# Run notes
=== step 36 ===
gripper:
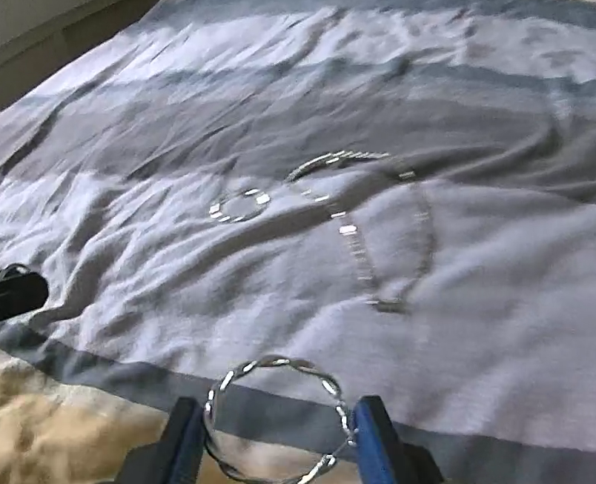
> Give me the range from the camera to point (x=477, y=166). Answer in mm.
314
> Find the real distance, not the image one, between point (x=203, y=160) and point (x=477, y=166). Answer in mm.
227
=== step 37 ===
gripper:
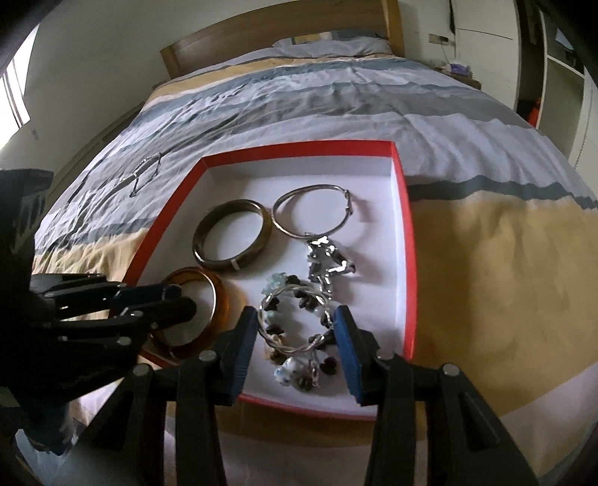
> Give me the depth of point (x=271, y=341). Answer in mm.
127
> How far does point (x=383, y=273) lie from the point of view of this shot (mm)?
144
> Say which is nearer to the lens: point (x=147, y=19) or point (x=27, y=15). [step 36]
point (x=147, y=19)
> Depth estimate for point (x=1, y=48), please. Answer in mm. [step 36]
1204
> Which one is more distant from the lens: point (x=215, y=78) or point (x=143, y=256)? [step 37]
point (x=215, y=78)
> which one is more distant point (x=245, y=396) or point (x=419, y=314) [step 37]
point (x=419, y=314)
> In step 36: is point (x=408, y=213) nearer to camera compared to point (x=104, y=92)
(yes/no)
Yes
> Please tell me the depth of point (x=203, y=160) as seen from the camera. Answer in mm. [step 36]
391
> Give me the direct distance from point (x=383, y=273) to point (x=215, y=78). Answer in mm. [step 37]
1452
